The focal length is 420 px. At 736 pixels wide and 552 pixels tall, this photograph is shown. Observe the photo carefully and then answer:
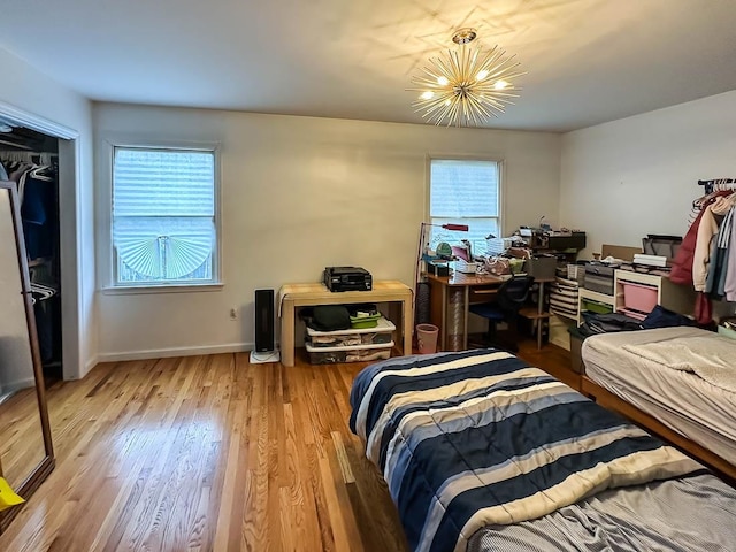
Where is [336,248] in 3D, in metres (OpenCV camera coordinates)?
(-0.34, -0.29, 4.51)

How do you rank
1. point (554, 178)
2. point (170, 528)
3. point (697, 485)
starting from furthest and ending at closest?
point (554, 178) > point (170, 528) > point (697, 485)

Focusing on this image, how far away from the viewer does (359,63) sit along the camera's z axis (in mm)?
2770

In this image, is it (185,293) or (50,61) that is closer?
(50,61)

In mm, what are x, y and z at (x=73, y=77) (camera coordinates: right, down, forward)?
(-2191, -1474, 3102)

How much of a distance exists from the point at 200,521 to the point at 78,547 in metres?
0.49

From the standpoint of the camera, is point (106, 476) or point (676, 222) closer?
point (106, 476)

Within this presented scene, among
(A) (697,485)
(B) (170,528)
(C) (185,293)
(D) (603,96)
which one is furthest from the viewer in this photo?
(C) (185,293)

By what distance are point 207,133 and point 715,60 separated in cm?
405

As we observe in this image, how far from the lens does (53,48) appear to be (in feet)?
8.45

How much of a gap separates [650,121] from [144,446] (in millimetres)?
4980

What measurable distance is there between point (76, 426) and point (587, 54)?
4117mm

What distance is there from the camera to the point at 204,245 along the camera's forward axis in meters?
4.20

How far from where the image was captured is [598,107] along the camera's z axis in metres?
3.83

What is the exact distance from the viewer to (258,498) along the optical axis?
213cm

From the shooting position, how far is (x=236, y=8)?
81.4 inches

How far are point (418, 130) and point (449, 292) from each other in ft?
5.95

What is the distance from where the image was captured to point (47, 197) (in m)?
3.44

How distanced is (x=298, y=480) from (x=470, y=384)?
1076mm

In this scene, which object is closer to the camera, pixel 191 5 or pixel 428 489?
pixel 428 489

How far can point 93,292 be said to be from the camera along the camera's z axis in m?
3.89

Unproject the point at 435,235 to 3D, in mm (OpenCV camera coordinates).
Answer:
(775, -471, 4812)

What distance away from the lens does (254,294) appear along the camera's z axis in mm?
4277
